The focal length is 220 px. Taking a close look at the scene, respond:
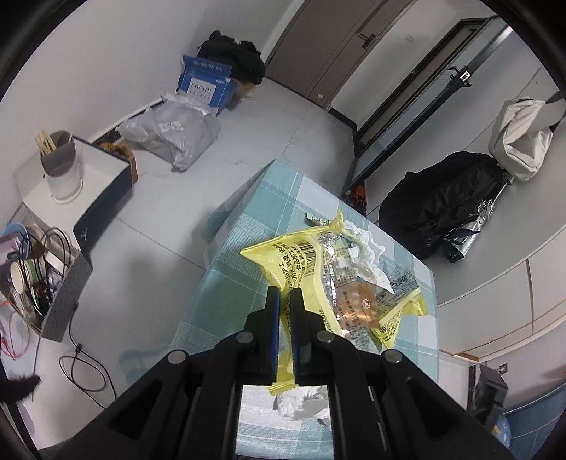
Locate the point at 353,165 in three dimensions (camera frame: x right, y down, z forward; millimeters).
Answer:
(512, -556, 1463)

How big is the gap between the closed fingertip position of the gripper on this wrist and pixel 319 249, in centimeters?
4.1

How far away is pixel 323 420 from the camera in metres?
0.166

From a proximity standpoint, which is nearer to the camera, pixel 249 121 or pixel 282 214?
pixel 282 214

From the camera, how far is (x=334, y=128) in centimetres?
179.0

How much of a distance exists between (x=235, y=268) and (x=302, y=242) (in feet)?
0.320

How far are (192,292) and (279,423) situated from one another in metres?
0.493

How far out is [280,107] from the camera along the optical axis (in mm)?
1497

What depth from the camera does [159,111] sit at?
2.222 feet

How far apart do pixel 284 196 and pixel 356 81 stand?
2222 millimetres

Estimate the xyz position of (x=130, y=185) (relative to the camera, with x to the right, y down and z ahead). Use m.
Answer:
(-0.425, -0.157, 0.486)

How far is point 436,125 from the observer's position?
0.742 metres

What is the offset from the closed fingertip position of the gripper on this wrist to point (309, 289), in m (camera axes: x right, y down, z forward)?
(0.016, -0.005, 0.002)

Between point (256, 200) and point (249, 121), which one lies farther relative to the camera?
point (249, 121)

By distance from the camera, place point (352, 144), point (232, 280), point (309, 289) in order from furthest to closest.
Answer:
point (352, 144), point (232, 280), point (309, 289)

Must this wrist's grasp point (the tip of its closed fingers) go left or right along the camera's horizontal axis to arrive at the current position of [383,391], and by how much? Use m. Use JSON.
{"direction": "right", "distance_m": 0.036}

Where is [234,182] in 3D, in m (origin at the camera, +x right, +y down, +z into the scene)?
(-0.199, -0.243, 0.855)

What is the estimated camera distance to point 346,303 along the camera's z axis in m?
0.156

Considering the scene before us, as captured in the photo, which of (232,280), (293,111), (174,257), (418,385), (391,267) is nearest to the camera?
(418,385)

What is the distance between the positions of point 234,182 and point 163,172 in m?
0.293

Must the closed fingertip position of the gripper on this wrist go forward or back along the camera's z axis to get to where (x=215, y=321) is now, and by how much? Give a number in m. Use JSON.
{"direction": "forward", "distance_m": 0.048}

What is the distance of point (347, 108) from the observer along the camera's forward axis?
1.954m

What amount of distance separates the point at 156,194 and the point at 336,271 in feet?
2.347

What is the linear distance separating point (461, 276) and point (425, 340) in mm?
286

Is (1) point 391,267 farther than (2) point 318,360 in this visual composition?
Yes

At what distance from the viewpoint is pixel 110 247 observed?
1.630 ft

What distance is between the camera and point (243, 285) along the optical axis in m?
0.209
